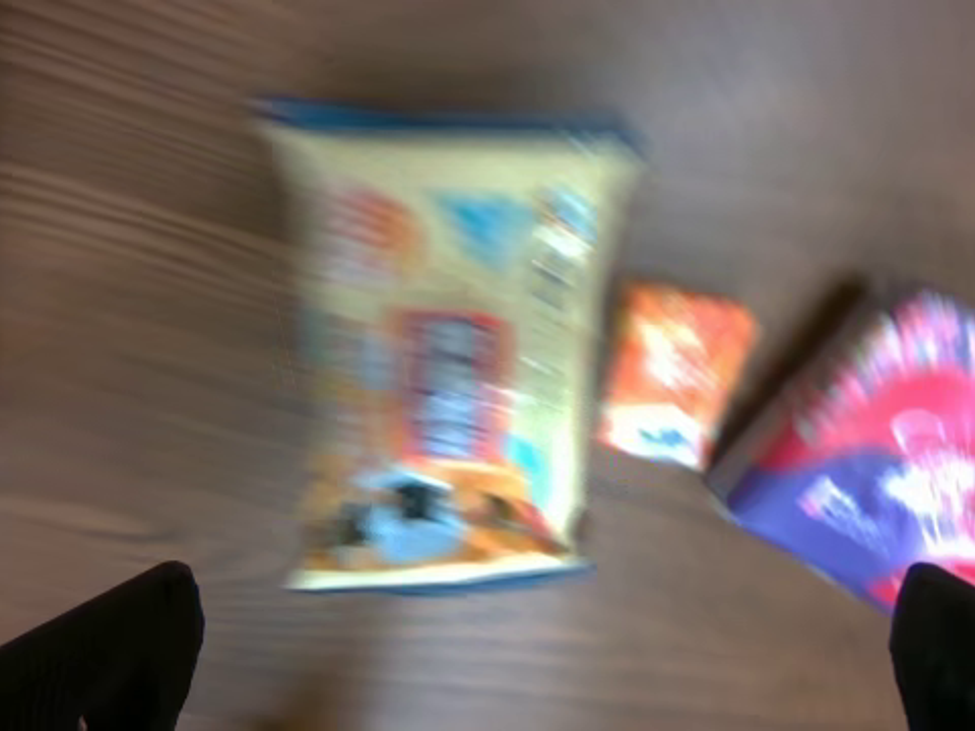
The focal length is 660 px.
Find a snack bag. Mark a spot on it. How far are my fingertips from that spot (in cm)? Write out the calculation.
Where the fingertips would meet: pixel (528, 601), depth ≈ 9.5 cm
Snack bag: pixel (458, 210), depth ≈ 25.5 cm
Ahead = object depth − fingertip depth = 25.5 − 9.5 = 16.0 cm
Right of the fingertips ≈ -2.9 cm
Down from the fingertips ≈ -9.4 cm
Straight-line distance = √(ahead² + right² + down²) = √(16.0² + (-2.9)² + (-9.4)²) = 18.8 cm
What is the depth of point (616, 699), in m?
0.376
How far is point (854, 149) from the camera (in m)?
0.279
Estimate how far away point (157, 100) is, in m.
0.273
